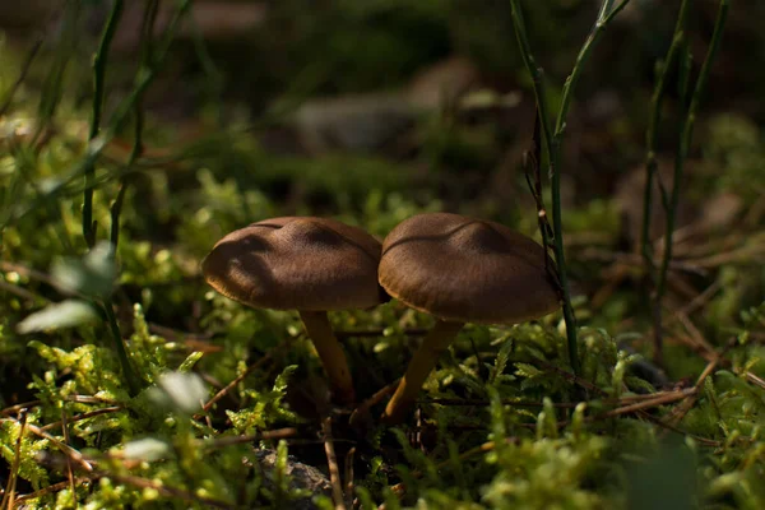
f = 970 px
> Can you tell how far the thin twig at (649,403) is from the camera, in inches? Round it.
9 in
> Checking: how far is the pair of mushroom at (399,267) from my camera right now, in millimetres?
214 mm
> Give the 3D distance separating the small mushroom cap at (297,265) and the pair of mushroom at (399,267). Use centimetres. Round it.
2 cm
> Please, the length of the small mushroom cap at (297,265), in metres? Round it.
0.04 m
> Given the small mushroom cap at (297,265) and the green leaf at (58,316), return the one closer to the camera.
the green leaf
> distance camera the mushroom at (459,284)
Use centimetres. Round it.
21 cm
